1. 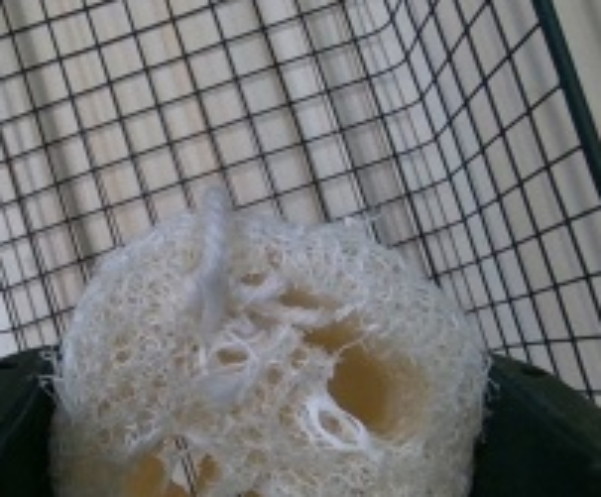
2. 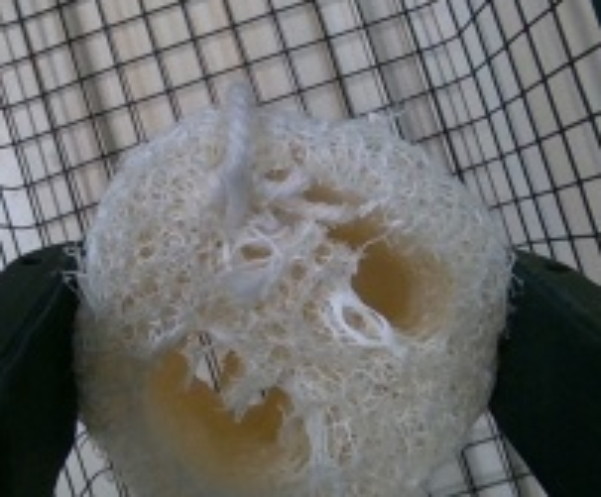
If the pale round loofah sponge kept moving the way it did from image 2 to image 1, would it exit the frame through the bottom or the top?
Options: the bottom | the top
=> the bottom
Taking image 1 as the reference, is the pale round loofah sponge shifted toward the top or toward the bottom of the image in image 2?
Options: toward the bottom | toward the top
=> toward the top
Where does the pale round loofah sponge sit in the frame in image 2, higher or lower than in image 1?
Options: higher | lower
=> higher
